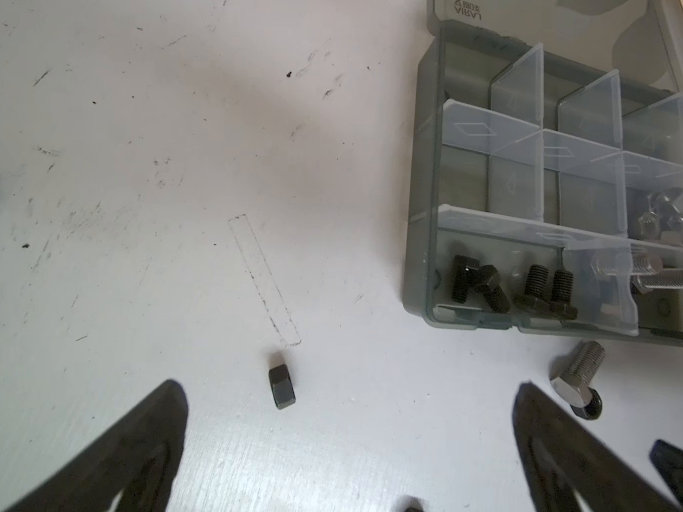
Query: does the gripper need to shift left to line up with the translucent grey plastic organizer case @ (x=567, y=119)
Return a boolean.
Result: false
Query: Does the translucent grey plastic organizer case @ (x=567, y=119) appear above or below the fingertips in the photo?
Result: above
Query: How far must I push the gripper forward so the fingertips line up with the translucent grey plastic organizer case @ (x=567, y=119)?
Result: approximately 0.245 m
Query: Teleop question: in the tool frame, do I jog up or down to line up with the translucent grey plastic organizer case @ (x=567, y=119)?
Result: up
